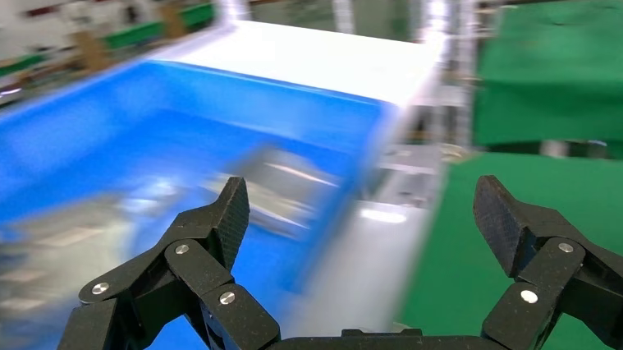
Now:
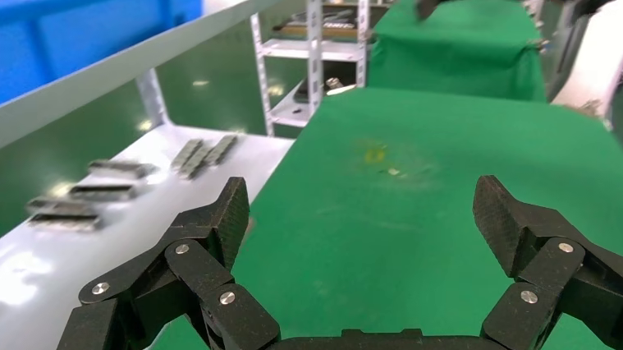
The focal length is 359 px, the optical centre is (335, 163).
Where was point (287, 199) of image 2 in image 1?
hidden
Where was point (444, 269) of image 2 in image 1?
out of view
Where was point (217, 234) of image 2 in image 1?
on the gripper
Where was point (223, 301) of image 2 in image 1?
on the gripper
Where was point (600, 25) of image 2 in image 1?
out of view
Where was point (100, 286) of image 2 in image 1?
on the gripper
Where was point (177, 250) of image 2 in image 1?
on the gripper
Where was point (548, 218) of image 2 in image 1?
on the gripper
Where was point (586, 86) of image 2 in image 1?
out of view
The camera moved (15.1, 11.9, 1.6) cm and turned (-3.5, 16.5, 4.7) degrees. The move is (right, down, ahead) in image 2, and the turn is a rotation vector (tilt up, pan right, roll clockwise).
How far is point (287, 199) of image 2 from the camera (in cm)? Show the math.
In image 1: hidden, so can't triangulate
Estimated depth ≈ 50.1 cm
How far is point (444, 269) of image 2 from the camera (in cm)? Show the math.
In image 1: out of view, so can't triangulate
Estimated depth ≈ 40.7 cm
